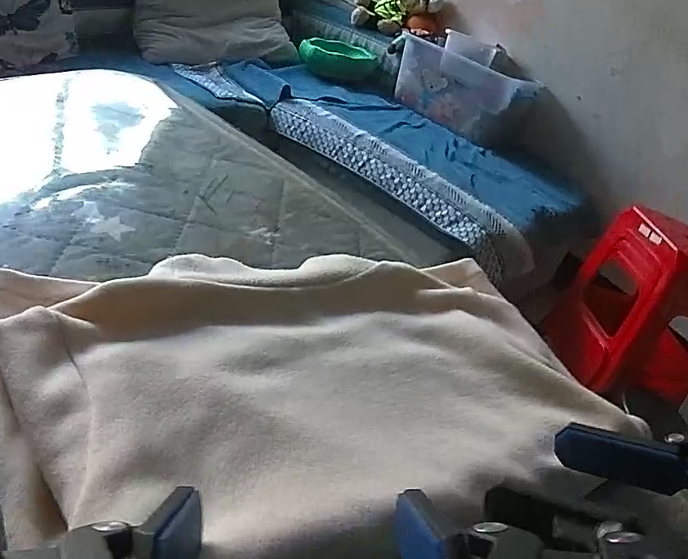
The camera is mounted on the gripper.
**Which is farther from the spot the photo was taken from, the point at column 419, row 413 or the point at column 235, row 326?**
point at column 235, row 326

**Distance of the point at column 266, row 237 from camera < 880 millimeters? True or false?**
True

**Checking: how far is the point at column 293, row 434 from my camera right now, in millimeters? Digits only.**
195

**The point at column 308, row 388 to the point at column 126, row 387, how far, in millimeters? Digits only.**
67

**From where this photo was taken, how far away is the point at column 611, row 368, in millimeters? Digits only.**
1330

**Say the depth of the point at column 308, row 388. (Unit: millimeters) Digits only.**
221

